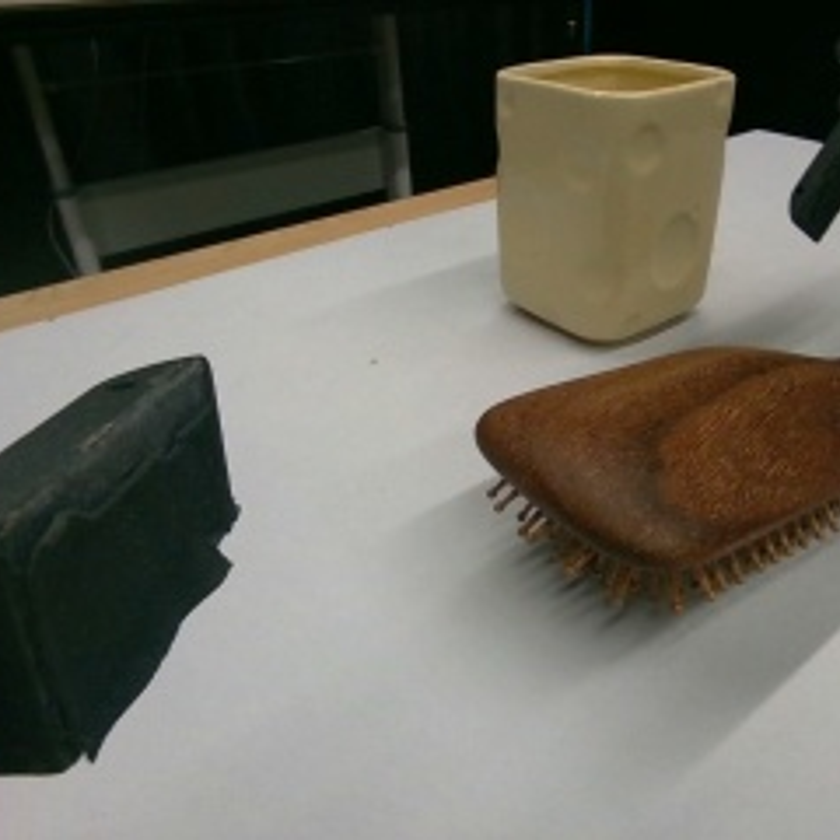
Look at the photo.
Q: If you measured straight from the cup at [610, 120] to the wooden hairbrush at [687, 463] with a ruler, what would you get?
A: 0.149 meters
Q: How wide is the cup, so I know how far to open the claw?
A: 0.098 meters
